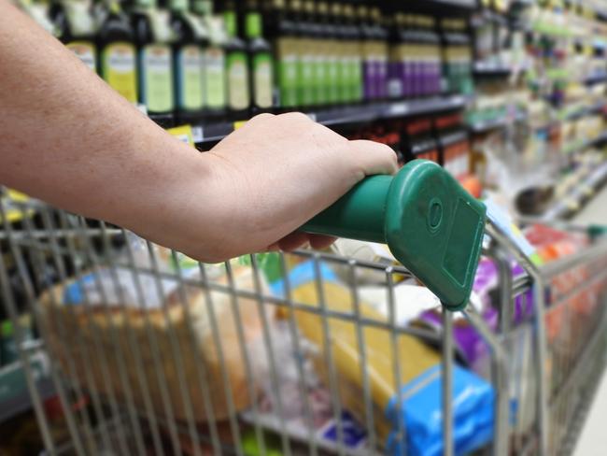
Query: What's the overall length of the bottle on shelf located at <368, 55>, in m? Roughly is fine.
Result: 0.3 m.
